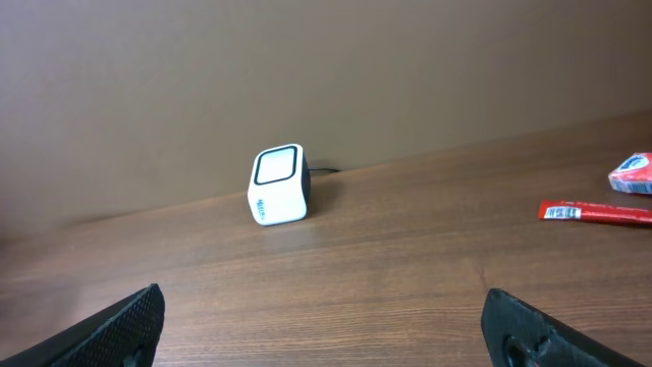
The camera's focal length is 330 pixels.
Give me the depth of the red packet at <576, 210>.
1: 20.0 cm 2: 11.1 cm 3: 36.0 cm 4: 64.9 cm
3
Does the red packet at <576, 210> lie left or right of the jaws?
1: right 2: left
1
